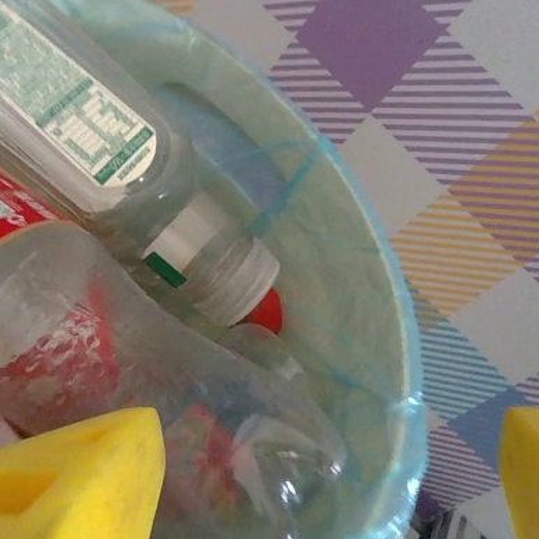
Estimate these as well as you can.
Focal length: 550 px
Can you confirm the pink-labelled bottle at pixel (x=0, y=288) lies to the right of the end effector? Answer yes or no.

no

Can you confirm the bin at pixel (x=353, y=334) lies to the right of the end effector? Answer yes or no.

yes

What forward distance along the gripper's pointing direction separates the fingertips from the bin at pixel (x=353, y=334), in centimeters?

I'd say 12.9 centimeters.

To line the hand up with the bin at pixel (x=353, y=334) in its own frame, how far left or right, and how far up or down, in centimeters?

It's 1.1 centimeters right and 7.6 centimeters down.

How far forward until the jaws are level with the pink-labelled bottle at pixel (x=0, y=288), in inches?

The pink-labelled bottle at pixel (x=0, y=288): 2.6 inches.

